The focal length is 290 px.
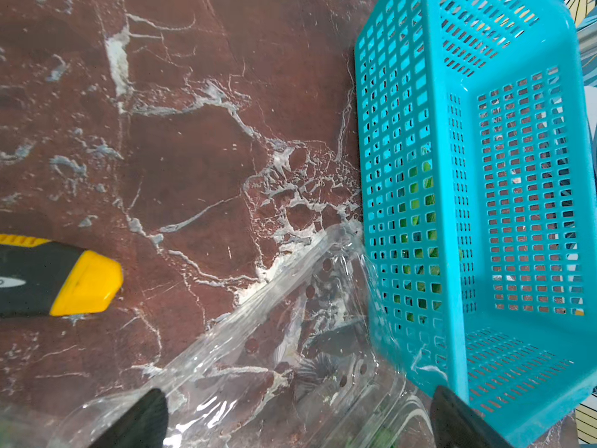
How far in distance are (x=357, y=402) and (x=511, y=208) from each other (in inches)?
10.91

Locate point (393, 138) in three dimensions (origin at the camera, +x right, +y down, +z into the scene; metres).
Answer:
(0.073, -0.060, 0.223)

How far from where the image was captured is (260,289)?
8.45 inches

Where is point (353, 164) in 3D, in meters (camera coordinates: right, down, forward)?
(0.051, -0.052, 0.276)

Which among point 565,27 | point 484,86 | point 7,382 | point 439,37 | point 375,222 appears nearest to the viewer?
point 7,382

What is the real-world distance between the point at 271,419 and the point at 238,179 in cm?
16.7

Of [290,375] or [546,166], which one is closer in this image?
[290,375]

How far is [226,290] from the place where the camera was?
20.2 cm

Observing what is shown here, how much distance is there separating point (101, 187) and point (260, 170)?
104 mm

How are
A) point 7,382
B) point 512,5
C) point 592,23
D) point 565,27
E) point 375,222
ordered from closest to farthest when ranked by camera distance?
point 7,382, point 375,222, point 512,5, point 565,27, point 592,23

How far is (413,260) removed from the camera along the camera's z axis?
7.83 inches

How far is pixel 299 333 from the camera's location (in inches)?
8.95

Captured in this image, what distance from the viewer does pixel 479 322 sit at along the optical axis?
0.34m

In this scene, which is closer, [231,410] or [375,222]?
[231,410]

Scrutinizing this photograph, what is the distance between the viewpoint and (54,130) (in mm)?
163

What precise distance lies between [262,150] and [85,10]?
13.1cm

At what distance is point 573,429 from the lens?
0.47 metres

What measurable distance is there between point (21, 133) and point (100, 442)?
163mm

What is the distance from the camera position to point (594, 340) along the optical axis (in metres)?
0.28

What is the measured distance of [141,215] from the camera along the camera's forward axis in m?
0.18

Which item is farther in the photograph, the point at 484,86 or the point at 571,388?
the point at 484,86

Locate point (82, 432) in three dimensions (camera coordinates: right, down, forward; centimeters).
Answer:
(-11.8, 10.6, 15.2)

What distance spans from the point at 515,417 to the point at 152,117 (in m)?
0.31
